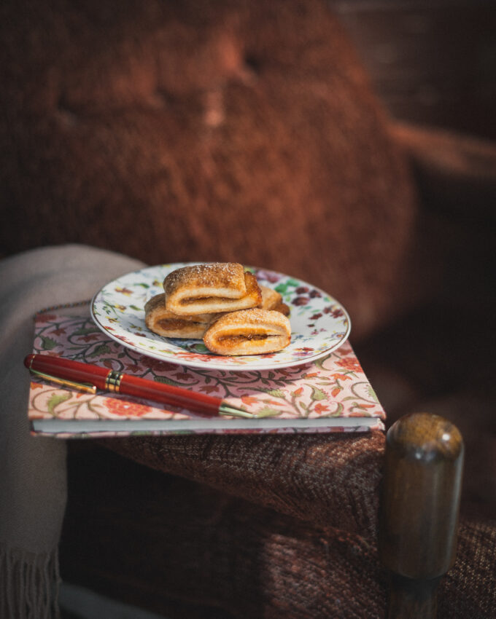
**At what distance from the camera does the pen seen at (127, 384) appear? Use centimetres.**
51.1 cm

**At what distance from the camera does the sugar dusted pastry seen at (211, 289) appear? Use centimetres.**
55.0 cm

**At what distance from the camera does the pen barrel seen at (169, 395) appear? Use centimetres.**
50.6 cm

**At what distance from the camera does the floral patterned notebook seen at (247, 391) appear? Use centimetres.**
52.9 cm

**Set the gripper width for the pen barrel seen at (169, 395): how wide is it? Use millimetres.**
11 mm

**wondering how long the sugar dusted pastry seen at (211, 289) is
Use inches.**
2.3 in

